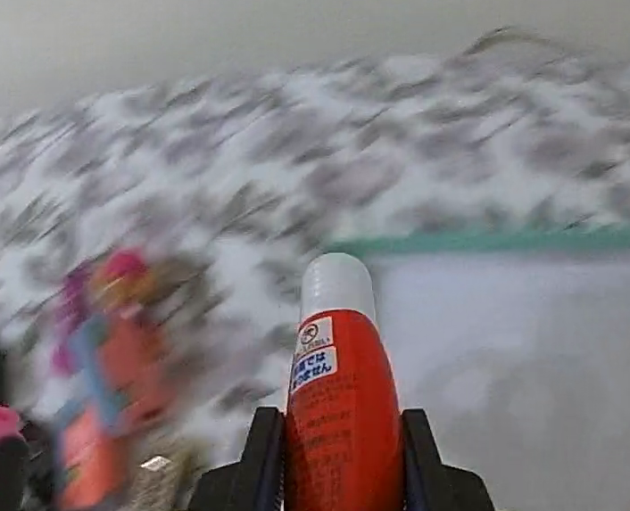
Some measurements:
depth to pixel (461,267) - 0.33 meters
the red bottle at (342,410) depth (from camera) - 0.11 meters
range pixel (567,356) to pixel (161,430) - 0.24 meters
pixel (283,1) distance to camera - 0.48 meters
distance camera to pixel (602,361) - 0.28 meters
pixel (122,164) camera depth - 0.46 meters
